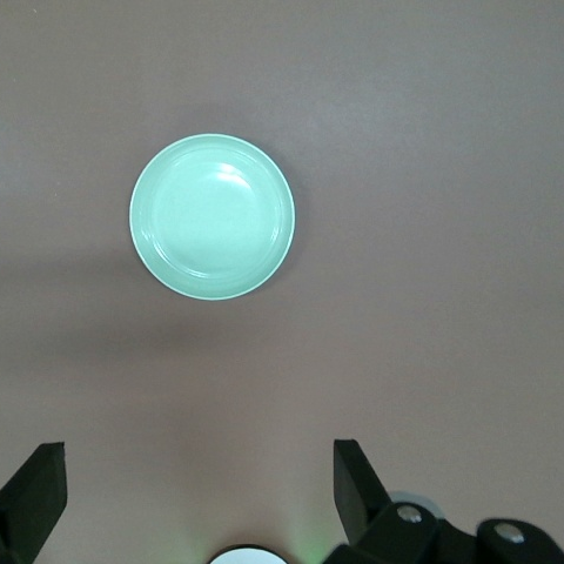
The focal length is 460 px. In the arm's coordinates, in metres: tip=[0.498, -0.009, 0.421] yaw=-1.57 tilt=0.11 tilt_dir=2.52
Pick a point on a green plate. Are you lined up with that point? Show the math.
Green plate: at (212, 208)
Going straight down, the gripper lands at: (239, 262)
Gap right in the picture ≈ -0.034 m
Gap up in the picture ≈ 0.067 m
Picture right, in the arm's axes = (cos(yaw), sin(yaw)) = (cos(-1.57), sin(-1.57)) = (0.001, -1.000)
Picture up, in the arm's axes = (-sin(yaw), cos(yaw)) = (1.000, 0.001)
Move = gap right · picture right + gap up · picture up = -0.034 · (0.001, -1.000) + 0.067 · (1.000, 0.001) = (0.067, 0.034) m
Goal = tip + move = (0.498, -0.009) + (0.067, 0.034) = (0.565, 0.025) m
Distance to move = √(0.067² + 0.034²) = 0.075 m
Lined up (within 0.02 m)? 0.075 ≥ 0.02, so no
